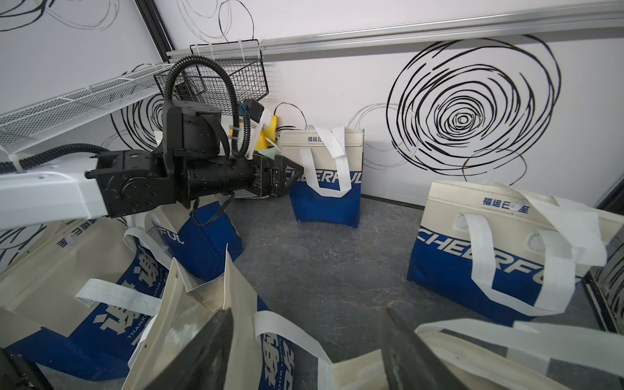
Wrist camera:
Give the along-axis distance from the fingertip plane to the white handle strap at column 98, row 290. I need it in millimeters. ~176 millimeters.
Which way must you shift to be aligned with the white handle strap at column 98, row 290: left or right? Left.
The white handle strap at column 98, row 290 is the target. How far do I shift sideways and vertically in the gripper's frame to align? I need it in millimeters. Left: 325 millimeters; down: 190 millimeters.
